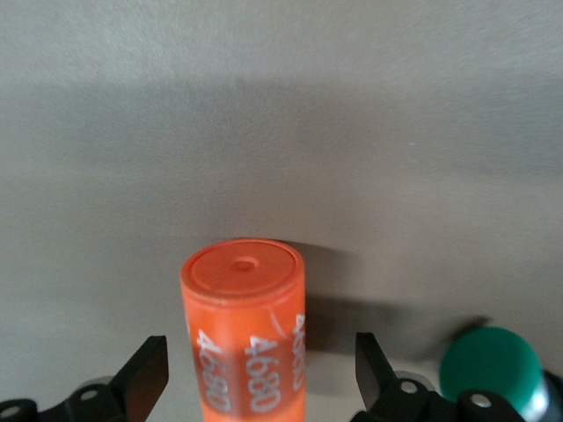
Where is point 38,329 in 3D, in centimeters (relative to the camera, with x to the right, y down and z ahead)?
(-14.0, 6.5, 19.2)

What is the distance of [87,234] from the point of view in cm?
16.0

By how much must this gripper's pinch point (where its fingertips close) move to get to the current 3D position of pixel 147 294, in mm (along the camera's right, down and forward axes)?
(-57, -23, 3)

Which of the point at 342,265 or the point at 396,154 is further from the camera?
the point at 342,265

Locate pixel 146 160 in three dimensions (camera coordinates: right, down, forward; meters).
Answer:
(-0.057, -0.022, 0.140)

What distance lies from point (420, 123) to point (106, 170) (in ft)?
0.417

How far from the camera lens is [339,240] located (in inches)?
5.41

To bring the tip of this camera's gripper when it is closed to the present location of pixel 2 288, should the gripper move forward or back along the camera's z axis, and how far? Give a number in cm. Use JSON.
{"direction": "forward", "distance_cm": 2.1}

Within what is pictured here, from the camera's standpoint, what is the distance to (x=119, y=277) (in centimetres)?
16.6

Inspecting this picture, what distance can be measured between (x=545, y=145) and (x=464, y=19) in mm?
49

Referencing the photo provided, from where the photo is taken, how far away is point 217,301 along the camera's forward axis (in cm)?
10.7

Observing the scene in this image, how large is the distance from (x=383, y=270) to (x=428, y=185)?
0.127 feet

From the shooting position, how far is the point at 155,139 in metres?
0.136

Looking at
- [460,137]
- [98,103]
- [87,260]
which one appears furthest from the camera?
[87,260]

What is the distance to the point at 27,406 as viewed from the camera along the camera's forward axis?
9.9cm

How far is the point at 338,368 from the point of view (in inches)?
6.34

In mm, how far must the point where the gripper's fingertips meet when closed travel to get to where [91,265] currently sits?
92

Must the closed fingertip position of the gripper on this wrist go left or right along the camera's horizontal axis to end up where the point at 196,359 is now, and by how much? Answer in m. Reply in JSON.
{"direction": "left", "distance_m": 0.021}

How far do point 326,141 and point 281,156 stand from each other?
1.8 centimetres

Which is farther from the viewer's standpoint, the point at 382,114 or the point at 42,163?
the point at 42,163

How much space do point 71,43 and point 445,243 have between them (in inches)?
6.35

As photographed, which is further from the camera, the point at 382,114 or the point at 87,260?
the point at 87,260

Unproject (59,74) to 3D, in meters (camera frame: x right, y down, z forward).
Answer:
(-0.089, -0.056, 0.134)

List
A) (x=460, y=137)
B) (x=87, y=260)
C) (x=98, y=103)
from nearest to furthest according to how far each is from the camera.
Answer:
(x=460, y=137), (x=98, y=103), (x=87, y=260)

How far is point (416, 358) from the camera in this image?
5.94 inches

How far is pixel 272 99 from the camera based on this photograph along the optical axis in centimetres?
12.2

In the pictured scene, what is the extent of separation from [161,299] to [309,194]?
3.61 inches
